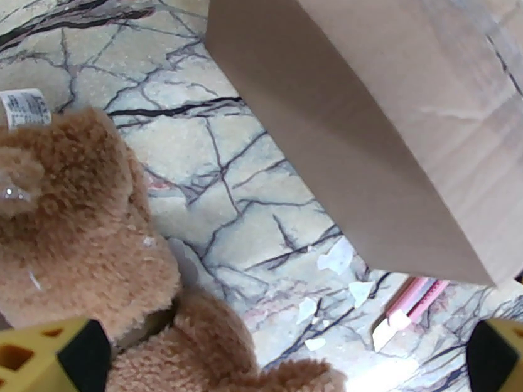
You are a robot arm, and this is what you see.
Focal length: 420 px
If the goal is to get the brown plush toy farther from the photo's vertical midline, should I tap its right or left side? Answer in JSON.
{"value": "right"}
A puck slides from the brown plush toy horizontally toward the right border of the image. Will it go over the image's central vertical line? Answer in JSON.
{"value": "yes"}
